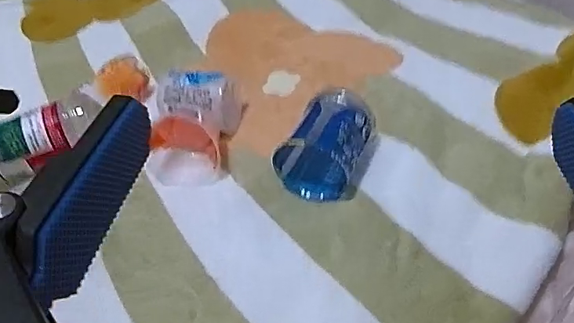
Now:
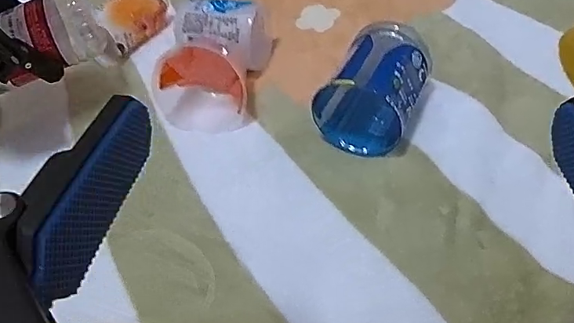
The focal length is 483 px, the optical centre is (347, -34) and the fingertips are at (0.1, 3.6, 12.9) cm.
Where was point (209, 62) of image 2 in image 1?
[187, 128]
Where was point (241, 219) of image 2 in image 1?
[220, 256]
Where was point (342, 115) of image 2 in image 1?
[300, 168]
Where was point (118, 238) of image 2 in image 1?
[119, 276]
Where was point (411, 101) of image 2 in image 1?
[355, 155]
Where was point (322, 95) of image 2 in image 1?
[280, 153]
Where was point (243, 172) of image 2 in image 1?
[220, 217]
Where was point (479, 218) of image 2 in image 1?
[417, 249]
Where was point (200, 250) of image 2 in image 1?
[189, 283]
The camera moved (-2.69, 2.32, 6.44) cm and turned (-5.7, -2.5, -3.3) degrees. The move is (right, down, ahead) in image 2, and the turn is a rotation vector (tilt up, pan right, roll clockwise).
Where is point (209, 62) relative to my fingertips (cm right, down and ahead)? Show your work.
Match in image 1: (187, 128)
Lens distortion: too large to triangulate
Depth ≈ 36.8 cm
Right of the camera ≈ -11.0 cm
Down from the camera ≈ 7.6 cm
Offset = (right, down, depth) - fingertips = (-11.0, 7.6, 36.8) - (0.1, 3.6, 12.9) = (-11.1, 4.0, 23.9) cm
Would the fingertips close on that exact spot? no
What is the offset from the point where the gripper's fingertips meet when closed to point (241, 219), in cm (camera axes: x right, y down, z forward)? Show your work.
Match in image 1: (220, 256)
Lens distortion: too large to triangulate
Depth ≈ 26.6 cm
Right of the camera ≈ -6.6 cm
Down from the camera ≈ 15.8 cm
Offset = (right, down, depth) - fingertips = (-6.6, 15.8, 26.6) - (0.1, 3.6, 12.9) = (-6.7, 12.2, 13.7) cm
Would the fingertips close on that exact spot? no
